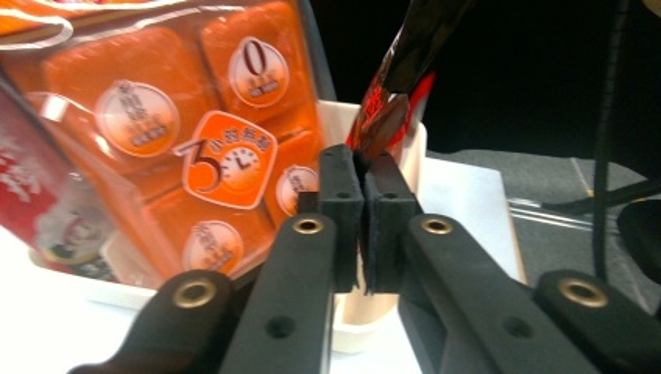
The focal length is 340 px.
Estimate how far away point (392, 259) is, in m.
0.086
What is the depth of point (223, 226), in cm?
19.6
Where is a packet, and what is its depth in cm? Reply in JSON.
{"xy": [170, 94], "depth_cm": 16.8}
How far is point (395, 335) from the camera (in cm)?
22.1
